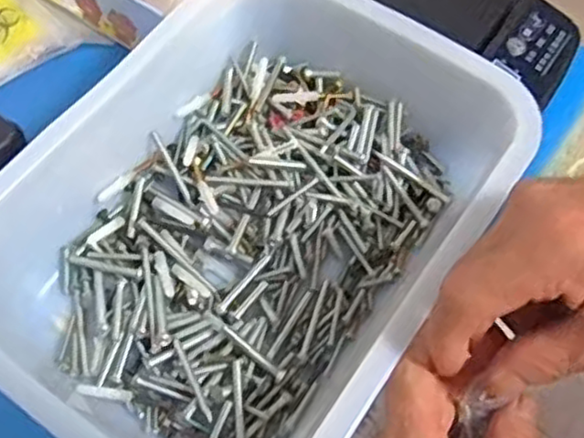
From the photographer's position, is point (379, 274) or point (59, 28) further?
point (59, 28)

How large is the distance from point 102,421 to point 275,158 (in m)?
0.179

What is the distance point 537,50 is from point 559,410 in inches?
9.31

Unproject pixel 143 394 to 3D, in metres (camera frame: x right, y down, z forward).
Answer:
(-0.077, 0.091, 0.354)

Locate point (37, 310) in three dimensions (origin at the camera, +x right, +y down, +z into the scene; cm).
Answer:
(-14.0, 5.0, 37.1)

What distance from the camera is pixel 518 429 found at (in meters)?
0.314

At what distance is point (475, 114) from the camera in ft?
1.347

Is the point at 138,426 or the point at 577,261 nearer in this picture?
the point at 577,261

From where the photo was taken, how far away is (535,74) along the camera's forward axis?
473mm

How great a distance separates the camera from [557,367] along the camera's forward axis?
293 mm

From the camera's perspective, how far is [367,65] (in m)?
0.435

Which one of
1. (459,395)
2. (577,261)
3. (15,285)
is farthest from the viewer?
(15,285)

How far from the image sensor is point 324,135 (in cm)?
43.2

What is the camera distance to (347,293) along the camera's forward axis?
1.290 ft

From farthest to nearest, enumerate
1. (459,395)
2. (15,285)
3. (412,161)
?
1. (412,161)
2. (15,285)
3. (459,395)

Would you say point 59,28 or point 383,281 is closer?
point 383,281

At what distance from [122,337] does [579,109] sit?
326 millimetres

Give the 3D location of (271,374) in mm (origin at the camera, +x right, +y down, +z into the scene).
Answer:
(-11, 80, 358)

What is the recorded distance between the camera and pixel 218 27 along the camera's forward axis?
445 millimetres

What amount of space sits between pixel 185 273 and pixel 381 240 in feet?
0.375

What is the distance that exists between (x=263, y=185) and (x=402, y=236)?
0.085 meters

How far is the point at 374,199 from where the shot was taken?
41.6 cm

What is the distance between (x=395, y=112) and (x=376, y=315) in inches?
5.02
